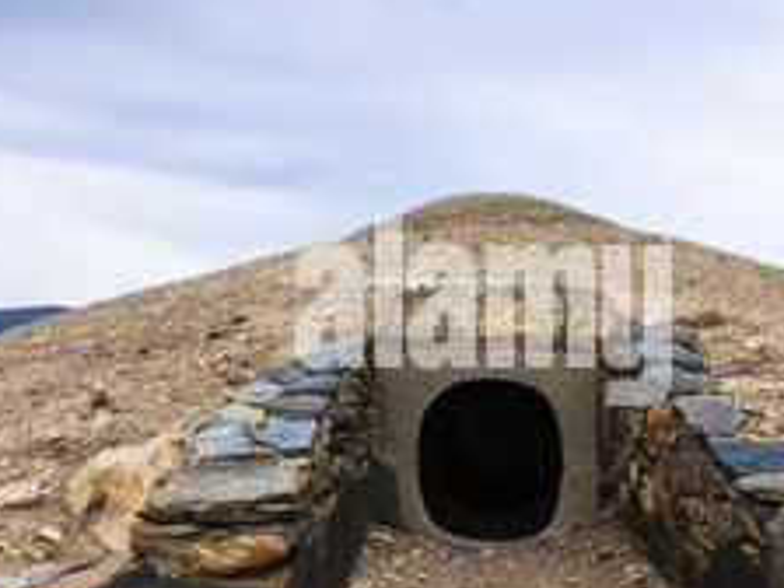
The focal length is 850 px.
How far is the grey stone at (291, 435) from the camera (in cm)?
502.7
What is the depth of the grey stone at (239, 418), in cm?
535.2
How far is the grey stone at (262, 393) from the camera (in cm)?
584.0
